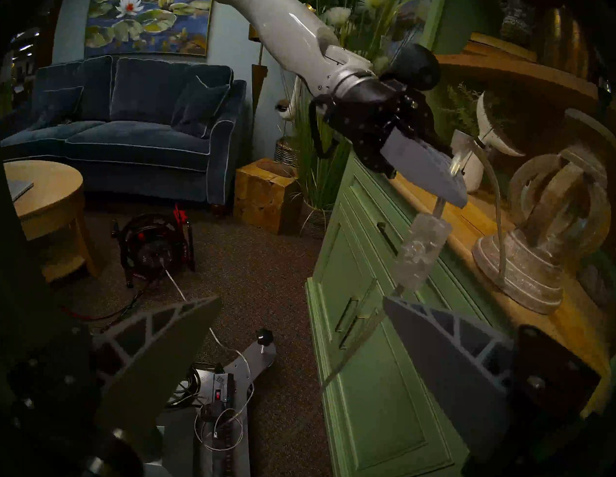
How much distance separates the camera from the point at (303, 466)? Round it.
25 inches
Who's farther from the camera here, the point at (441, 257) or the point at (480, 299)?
the point at (441, 257)
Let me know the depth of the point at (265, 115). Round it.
76 inches
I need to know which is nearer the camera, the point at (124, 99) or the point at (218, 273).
the point at (218, 273)
